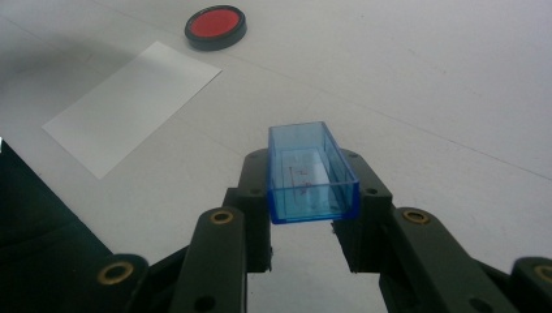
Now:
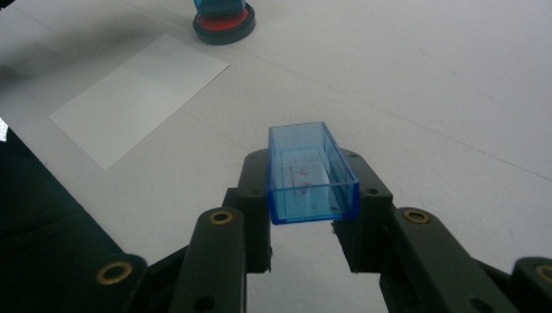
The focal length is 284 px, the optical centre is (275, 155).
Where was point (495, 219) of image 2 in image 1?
[487, 216]
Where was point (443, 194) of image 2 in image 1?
[436, 193]
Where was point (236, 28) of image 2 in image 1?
[227, 33]
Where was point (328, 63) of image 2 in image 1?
[320, 65]
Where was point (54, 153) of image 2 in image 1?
[47, 163]
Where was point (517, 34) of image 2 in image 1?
[504, 32]
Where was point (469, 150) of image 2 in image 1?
[460, 148]
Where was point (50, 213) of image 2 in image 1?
[44, 223]
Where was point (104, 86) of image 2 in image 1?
[97, 95]
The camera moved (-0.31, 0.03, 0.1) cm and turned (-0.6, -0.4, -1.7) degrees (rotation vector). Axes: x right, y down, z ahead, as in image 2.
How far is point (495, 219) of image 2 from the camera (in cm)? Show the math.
In image 1: (487, 216)
Lens distortion: small
With the camera's turn undone = (487, 216) rotated by (0.6, 0.4, 1.7) degrees = (488, 220)
Shift in x = 488 - 495 = -7 px, too small to triangulate
Depth ≈ 17.0 cm
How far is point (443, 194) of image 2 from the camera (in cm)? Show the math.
In image 1: (436, 193)
Lens distortion: small
With the camera's turn undone = (436, 193) rotated by (0.6, 0.4, 1.7) degrees = (437, 195)
Shift in x = 437 - 443 = -6 px, too small to triangulate
Depth ≈ 18.3 cm
